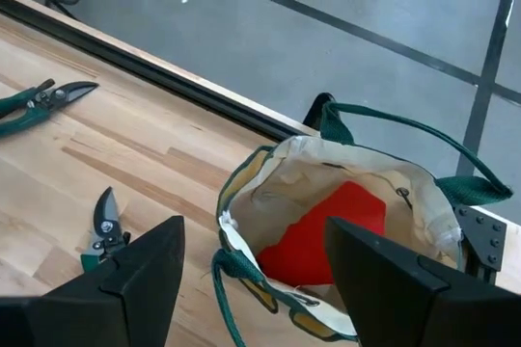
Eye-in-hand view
- fingertip line-up move for the green-handled pruner at column 43, row 101: 0.251 metres to the left, 0.002 metres up
- side shift to align with the gardening bag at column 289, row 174: 0.047 metres to the right
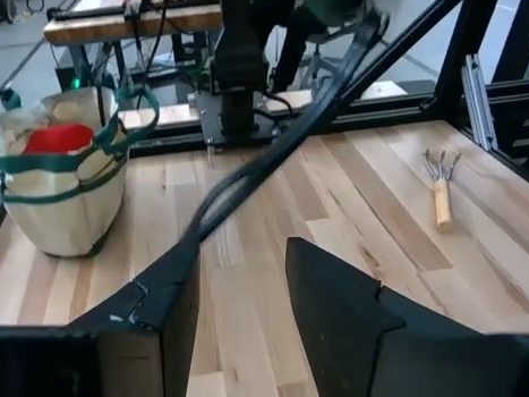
- side shift to align with the wooden handle: 0.271 metres to the right
